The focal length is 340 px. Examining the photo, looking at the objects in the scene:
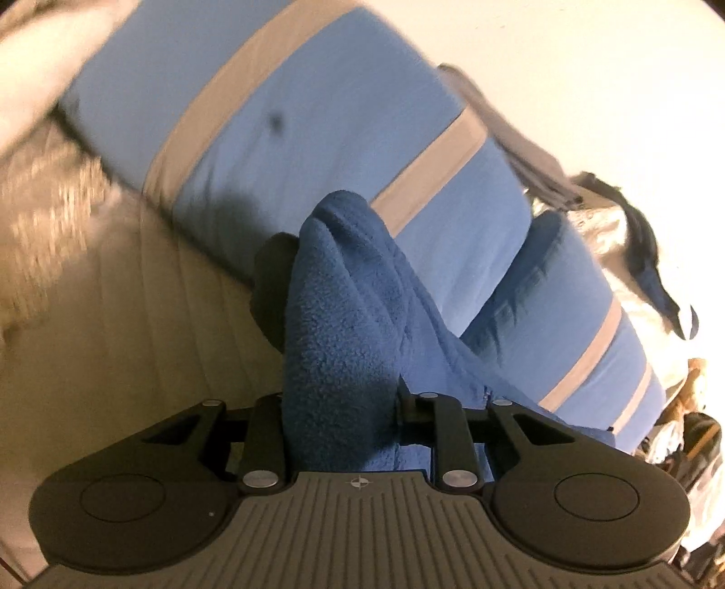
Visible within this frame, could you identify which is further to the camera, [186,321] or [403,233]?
[403,233]

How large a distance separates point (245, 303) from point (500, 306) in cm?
31.8

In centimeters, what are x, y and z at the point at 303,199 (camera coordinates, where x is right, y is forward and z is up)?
(-5.5, 30.8, 9.7)

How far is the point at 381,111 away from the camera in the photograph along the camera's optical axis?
29.1cm

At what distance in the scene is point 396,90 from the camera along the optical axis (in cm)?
28.7

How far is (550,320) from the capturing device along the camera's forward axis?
1.381 feet

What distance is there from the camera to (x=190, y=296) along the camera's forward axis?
291mm

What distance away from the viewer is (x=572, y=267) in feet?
1.347

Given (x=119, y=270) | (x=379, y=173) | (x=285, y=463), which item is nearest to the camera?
(x=285, y=463)

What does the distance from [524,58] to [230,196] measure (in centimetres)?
64.5

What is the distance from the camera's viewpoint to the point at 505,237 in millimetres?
397

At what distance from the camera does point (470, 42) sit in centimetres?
49.3

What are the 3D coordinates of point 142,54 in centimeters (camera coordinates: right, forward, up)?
(-21.4, 20.3, 24.1)

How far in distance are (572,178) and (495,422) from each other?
0.732 metres

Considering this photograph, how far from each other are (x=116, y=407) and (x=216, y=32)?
0.336m

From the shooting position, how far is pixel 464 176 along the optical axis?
341 mm

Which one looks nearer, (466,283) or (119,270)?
(119,270)
